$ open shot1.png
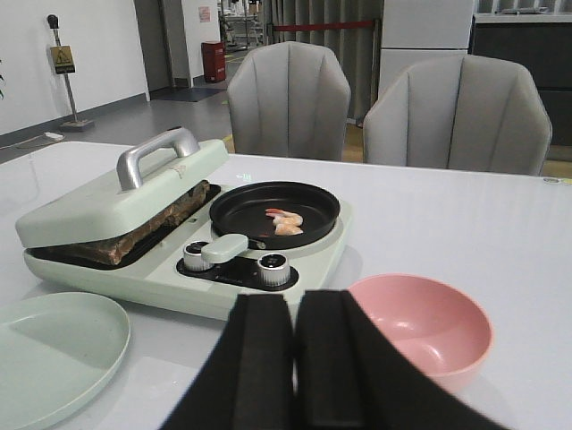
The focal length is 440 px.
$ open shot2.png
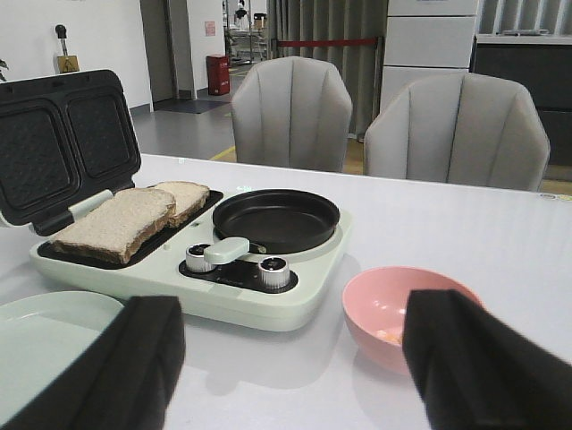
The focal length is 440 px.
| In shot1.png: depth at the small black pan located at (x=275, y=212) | 57.4 centimetres |
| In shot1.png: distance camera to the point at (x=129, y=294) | 46.5 centimetres |
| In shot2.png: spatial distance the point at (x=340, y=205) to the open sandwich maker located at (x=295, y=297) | 37.8 centimetres |
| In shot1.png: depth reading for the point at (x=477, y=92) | 122.9 centimetres |
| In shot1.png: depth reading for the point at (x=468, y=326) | 40.6 centimetres |
